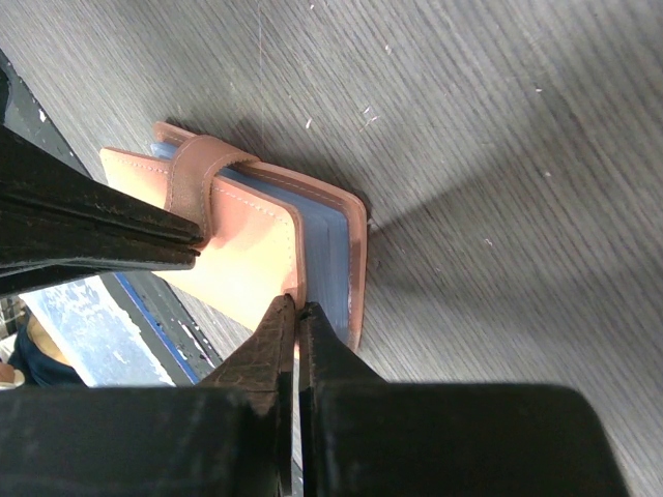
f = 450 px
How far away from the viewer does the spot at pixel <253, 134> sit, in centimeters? Estimated at 15.1 centimeters.
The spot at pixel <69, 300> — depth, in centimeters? The spot at pixel <69, 300> sits about 45.6 centimeters away.
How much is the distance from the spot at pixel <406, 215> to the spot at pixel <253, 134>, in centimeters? Roughly 6.1 centimeters.
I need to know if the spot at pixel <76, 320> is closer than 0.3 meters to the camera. Nope.
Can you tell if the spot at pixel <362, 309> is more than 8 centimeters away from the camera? Yep.
